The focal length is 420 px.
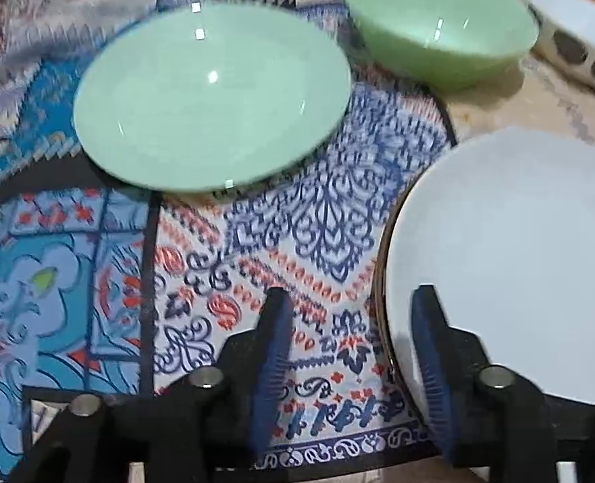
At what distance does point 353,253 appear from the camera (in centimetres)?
19.7

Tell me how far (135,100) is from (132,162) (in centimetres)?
6.4

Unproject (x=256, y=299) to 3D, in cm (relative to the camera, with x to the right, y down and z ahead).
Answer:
(-1.9, 2.7, 19.0)

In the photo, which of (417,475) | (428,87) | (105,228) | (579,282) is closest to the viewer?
(417,475)

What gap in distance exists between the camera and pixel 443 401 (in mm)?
77

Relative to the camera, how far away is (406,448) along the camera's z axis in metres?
0.15

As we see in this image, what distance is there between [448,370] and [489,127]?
195 millimetres

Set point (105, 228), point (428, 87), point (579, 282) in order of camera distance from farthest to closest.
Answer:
point (428, 87) → point (105, 228) → point (579, 282)

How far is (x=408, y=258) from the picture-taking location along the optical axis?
165 millimetres

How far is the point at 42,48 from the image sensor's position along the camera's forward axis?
40.1cm

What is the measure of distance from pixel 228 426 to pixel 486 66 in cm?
24.1

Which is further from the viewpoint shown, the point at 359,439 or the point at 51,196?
the point at 51,196

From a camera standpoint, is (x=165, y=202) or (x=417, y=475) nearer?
(x=417, y=475)

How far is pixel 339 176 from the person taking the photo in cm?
21.6

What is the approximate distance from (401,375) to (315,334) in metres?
0.05

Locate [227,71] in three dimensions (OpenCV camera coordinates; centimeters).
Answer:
(-5.2, -11.8, 27.3)

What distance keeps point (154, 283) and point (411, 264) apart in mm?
121

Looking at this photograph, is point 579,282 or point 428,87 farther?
point 428,87

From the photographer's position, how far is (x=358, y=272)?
0.19m

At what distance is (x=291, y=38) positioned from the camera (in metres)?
0.28

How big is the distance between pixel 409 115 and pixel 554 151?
8.9 centimetres

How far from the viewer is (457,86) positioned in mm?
244

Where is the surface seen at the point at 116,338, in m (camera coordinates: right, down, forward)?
(-0.086, 0.047, 0.180)
